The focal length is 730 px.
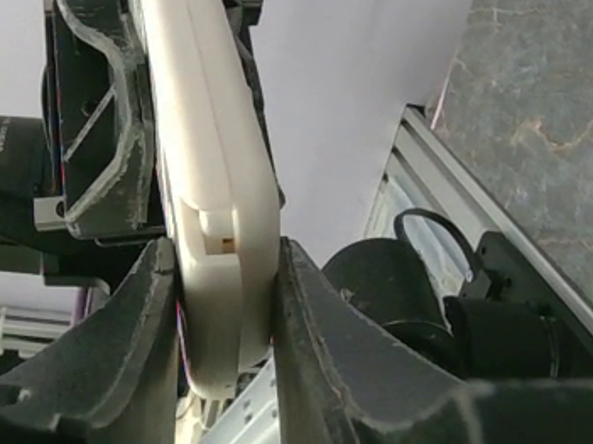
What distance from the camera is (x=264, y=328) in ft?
0.419

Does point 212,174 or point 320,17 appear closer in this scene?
point 212,174

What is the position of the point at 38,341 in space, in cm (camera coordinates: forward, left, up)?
(73.3, 26.4, -12.2)

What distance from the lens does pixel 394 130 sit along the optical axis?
28.16 inches

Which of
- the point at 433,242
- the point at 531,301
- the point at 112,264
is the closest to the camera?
the point at 112,264

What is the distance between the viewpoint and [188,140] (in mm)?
122

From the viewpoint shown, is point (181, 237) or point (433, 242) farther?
point (433, 242)

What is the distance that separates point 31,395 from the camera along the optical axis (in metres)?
0.072

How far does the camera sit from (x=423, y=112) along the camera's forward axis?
70.0 cm

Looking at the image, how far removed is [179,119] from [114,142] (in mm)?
87

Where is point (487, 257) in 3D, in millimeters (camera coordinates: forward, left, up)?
(522, -131, -24)

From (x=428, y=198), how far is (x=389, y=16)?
0.169m

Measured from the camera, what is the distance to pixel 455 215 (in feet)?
1.924

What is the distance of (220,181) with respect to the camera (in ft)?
0.386

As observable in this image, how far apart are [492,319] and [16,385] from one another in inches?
14.71

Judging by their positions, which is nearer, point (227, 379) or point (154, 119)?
point (227, 379)

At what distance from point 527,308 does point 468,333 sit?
0.058 m

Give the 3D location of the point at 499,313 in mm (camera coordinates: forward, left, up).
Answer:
(429, -114, -51)

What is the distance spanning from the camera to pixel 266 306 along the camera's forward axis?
0.410 feet

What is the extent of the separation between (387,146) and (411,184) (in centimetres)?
6.6

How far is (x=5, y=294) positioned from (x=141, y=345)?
2.273 feet

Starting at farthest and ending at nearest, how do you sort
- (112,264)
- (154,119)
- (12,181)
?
(112,264) → (12,181) → (154,119)

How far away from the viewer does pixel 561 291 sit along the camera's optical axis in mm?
447
